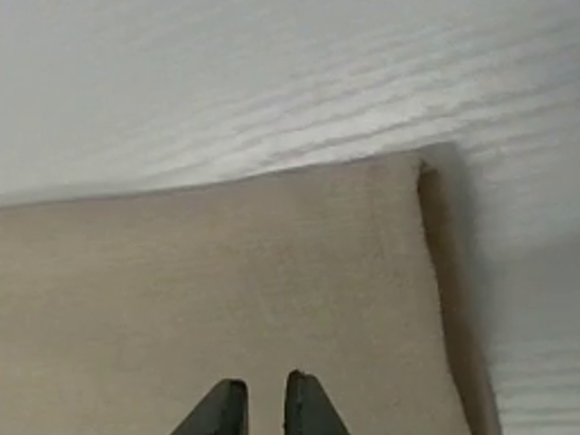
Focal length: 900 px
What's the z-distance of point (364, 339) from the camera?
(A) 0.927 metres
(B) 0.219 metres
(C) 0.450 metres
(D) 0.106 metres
B
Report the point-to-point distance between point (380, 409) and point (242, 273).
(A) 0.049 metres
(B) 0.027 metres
A
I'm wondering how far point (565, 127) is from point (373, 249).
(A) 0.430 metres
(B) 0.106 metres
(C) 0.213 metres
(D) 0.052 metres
D
